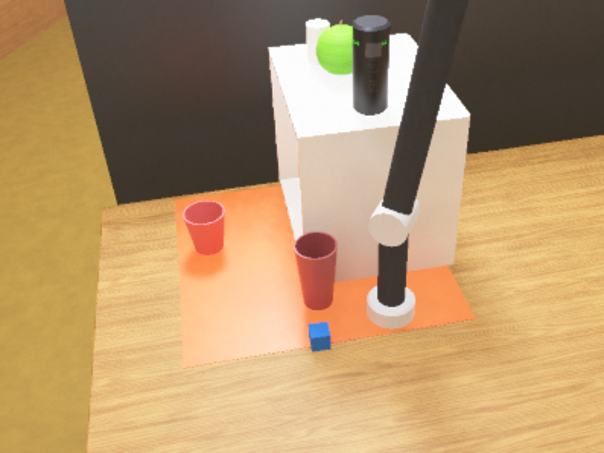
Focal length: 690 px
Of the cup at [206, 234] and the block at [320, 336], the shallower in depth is the block.
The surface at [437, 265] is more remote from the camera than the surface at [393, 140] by 16.3cm.
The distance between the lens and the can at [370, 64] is 95.7cm.
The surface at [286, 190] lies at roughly 135.1cm from the camera.
